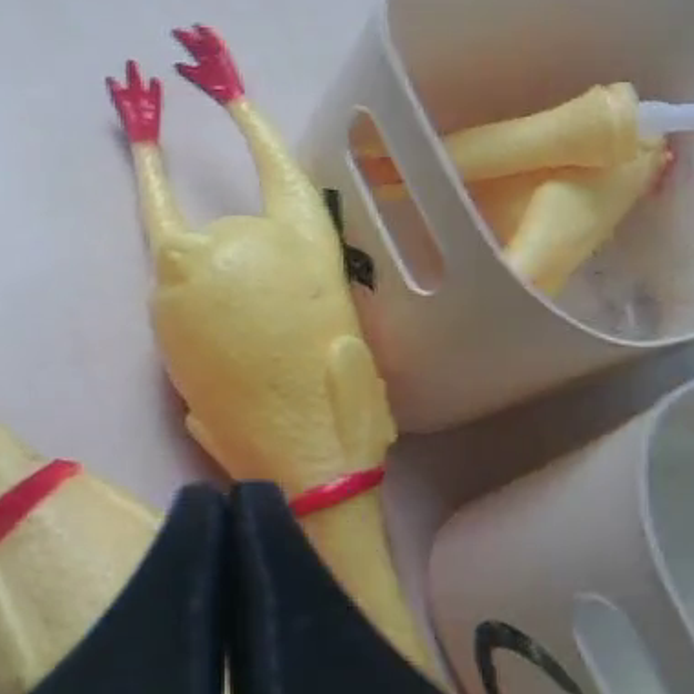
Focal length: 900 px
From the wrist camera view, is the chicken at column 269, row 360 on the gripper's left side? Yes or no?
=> No.
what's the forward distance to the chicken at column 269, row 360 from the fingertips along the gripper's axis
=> Approx. 20.9 centimeters.
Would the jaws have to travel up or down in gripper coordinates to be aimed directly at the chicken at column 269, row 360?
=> Down.
